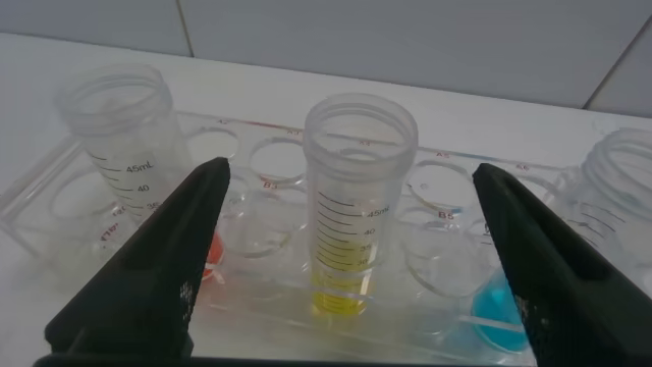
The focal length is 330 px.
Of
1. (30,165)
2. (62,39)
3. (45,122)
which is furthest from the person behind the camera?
(62,39)

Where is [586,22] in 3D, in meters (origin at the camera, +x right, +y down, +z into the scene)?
(0.208, -0.130, 0.259)

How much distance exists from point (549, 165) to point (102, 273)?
29.4cm

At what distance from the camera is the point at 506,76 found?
30.2 centimetres

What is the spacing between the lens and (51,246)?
20.5 centimetres

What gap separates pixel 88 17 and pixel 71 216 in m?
0.238

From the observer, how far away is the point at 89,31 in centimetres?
34.9

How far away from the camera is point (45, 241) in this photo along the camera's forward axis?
0.207 m

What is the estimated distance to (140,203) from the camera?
0.359ft

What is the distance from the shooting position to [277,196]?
21.8 centimetres

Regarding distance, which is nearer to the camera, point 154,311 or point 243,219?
point 154,311

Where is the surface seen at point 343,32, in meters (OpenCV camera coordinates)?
(0.018, -0.141, 0.300)

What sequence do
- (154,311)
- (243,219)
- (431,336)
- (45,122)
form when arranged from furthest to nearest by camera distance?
1. (45,122)
2. (243,219)
3. (431,336)
4. (154,311)

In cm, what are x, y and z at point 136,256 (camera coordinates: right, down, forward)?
(-4.5, 1.6, 7.8)

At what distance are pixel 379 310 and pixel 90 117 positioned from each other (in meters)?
0.150

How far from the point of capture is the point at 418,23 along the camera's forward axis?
283 mm

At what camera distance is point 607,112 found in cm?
30.8

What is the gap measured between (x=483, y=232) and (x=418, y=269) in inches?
2.46

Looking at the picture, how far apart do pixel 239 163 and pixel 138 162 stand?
0.153 m

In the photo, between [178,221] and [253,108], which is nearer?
[178,221]

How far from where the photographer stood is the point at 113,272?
2.92 inches

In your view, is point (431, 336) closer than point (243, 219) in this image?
Yes

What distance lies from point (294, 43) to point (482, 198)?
26.0 cm
